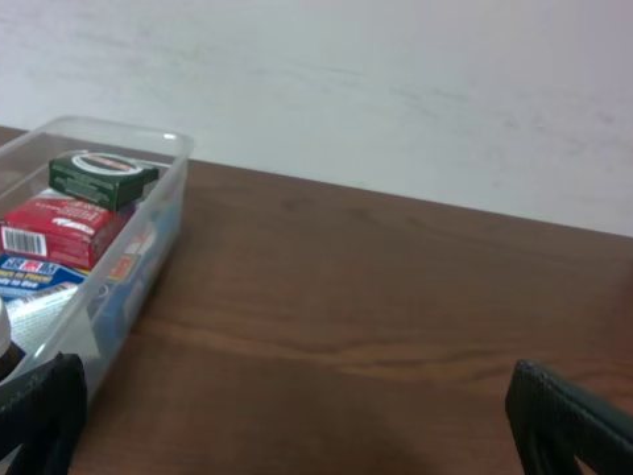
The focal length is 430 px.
The red box at (x=62, y=226) sits 298 mm from the camera.
The distance from the camera to the container at (x=162, y=143) comes out to 406 mm.
Ranking the blue box at (x=20, y=275) and the worktop at (x=406, y=304) by depth, the farther comes out as the worktop.
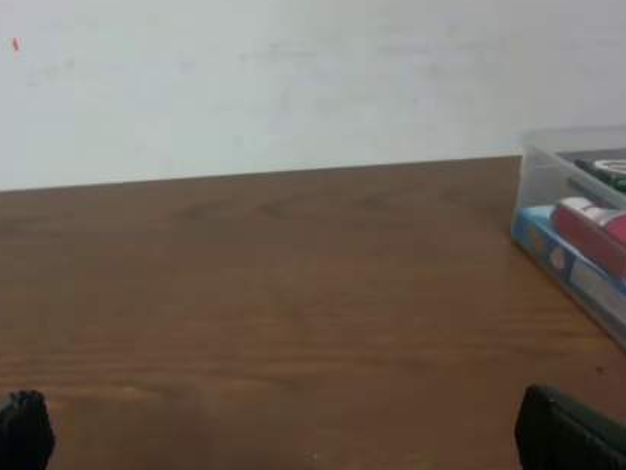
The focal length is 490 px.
The pale wall at (x=238, y=56) sits 549 mm from the camera.
The distance from the camera to the surface at (x=128, y=182) comes out to 592 mm.
Ranking the surface at (x=502, y=35) and the surface at (x=281, y=234) by depth, the farther comes out as the surface at (x=502, y=35).
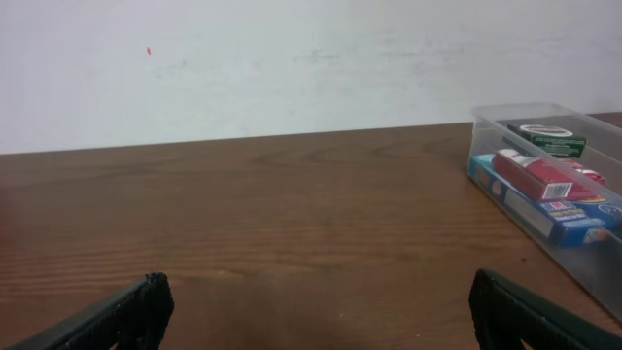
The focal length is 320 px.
The surface at (x=431, y=154) sits 537 mm from the camera.
The distance from the camera to the red pack at (x=535, y=177) comes out to 351 mm.
Ranking the white wall at (x=291, y=67) and the surface at (x=56, y=276) by depth, the farther comes out as the white wall at (x=291, y=67).
